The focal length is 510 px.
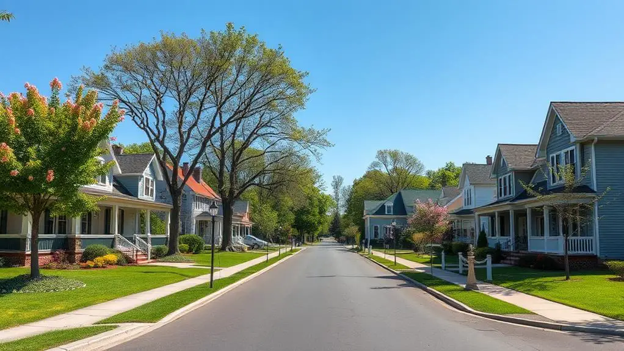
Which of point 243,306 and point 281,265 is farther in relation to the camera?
point 281,265

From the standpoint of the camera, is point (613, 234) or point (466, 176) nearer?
point (613, 234)

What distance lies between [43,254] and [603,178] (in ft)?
90.7

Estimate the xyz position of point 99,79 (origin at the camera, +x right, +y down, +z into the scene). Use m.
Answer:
(-13.67, -6.21, 32.69)

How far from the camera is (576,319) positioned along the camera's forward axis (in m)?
11.5

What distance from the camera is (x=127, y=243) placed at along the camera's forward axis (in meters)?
31.3

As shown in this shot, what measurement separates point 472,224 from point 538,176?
54.4ft

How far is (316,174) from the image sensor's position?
50844 millimetres

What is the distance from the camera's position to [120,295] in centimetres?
1595

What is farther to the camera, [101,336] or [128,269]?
[128,269]

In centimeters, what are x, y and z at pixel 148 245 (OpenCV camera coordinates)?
(-1062, 455, 3288)

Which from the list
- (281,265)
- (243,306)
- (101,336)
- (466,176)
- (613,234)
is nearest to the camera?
(101,336)

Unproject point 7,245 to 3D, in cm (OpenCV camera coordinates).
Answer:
(-1474, 339, 2453)

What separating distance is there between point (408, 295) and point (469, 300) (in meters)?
2.55

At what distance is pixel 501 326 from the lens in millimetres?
11039

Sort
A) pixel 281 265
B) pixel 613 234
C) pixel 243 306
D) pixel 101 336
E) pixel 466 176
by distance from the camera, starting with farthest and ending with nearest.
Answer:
pixel 466 176 > pixel 281 265 > pixel 613 234 > pixel 243 306 > pixel 101 336

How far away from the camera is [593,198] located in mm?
23969

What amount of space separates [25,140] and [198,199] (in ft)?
145

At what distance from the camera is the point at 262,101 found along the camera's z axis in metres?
40.7

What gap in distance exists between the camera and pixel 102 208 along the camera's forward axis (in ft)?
105

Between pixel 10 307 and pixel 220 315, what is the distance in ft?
17.9

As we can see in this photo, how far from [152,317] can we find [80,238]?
58.5 feet

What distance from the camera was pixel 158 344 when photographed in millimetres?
9039
